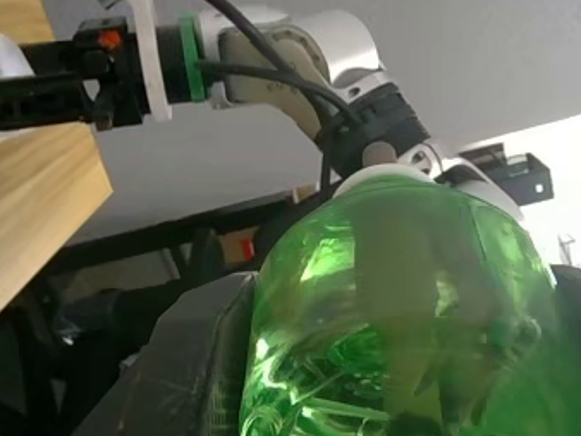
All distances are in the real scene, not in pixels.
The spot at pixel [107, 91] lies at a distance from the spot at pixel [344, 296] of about 34.7 centimeters.
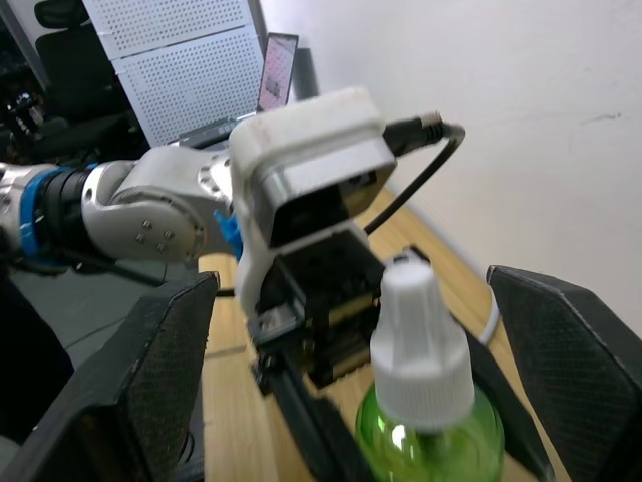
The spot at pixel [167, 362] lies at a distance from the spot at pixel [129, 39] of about 122.1 centimeters.
